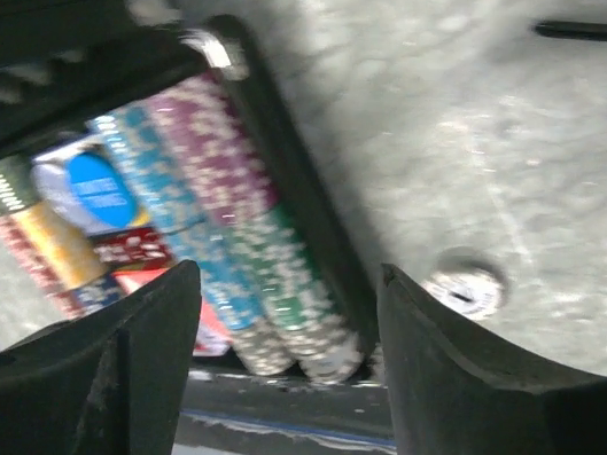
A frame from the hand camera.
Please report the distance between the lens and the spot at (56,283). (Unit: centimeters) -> 38.2 cm
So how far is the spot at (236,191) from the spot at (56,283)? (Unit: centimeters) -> 23.2 cm
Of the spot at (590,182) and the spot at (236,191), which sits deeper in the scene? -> The spot at (236,191)
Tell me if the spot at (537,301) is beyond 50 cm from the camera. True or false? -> False
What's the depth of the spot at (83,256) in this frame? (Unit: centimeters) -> 35.6 cm
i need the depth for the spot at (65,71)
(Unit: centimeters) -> 23.1 cm
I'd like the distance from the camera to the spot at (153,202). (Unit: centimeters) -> 25.4 cm
